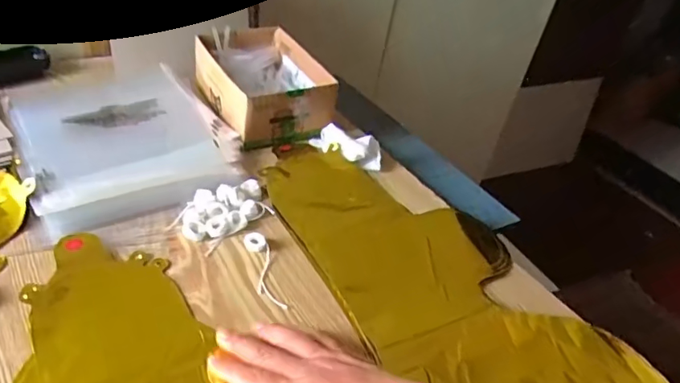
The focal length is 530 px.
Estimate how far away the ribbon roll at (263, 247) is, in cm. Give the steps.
Endpoints: (256, 231), (277, 306)
Actual span ≈ 7.1 cm
Span in pixels = √((277 - 256)² + (306 - 231)²) = 78 px
Depth = focal length × actual span / span in pixels = 530 × 7.1 / 78 = 48.2 cm
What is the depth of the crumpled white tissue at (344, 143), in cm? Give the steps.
Endpoints: (310, 139), (380, 169)
Actual span ≈ 9.1 cm
Span in pixels = √((380 - 310)² + (169 - 139)²) = 76 px
Depth = focal length × actual span / span in pixels = 530 × 9.1 / 76 = 63.5 cm
